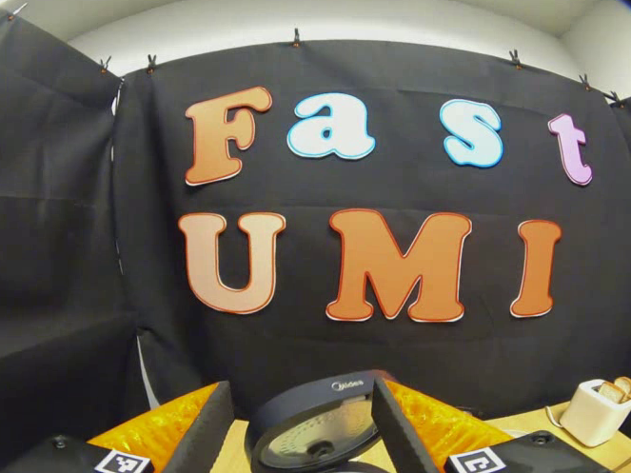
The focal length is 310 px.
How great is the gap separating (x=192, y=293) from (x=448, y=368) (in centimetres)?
77.7

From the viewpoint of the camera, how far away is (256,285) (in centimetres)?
78.4

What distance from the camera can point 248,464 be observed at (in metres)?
0.52

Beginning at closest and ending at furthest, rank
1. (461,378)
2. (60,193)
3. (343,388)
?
(343,388)
(60,193)
(461,378)

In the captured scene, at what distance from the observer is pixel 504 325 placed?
0.70 meters

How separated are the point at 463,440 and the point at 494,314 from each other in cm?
78.0

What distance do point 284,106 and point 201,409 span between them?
866 mm

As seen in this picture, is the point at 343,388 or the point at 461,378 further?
the point at 461,378

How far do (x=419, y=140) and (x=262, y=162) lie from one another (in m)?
0.43

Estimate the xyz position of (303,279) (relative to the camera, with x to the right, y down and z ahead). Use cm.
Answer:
(-3.1, 12.4, 76.8)

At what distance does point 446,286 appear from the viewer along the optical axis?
721mm

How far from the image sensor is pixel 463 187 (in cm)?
73.5

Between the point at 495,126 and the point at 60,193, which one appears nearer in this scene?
the point at 60,193

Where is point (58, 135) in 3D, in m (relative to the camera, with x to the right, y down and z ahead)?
(-0.694, -0.337, 0.567)

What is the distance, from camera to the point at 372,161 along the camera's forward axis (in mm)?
772

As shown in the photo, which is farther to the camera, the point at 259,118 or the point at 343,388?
the point at 259,118

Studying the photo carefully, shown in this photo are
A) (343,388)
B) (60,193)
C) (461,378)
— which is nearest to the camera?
(343,388)

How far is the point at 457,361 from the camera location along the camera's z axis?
0.70 m

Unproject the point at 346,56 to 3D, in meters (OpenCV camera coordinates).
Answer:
(0.107, -0.641, 0.794)

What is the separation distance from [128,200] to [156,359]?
1.947 feet

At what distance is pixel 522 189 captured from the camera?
2.344ft

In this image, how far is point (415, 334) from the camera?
2.375 feet

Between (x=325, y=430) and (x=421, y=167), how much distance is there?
70.8 cm
